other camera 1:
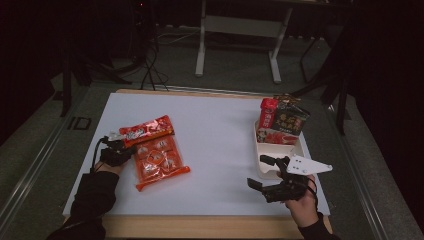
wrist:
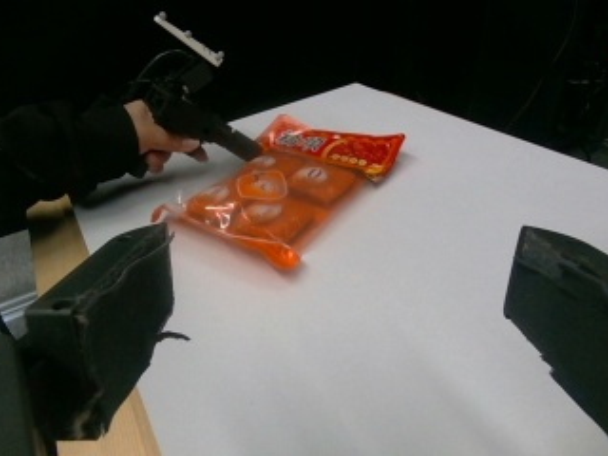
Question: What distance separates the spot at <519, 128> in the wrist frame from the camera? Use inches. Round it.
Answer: 61

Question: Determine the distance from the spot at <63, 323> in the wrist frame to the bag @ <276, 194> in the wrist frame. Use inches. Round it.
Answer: 15

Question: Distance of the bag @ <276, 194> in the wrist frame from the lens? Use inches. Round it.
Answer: 17

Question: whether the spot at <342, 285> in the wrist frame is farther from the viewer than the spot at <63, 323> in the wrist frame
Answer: Yep

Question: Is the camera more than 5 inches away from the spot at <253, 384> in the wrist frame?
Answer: Yep

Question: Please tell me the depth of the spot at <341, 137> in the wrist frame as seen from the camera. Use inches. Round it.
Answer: 20

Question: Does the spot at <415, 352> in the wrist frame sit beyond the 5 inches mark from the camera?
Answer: Yep

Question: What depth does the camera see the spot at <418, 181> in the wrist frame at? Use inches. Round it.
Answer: 18

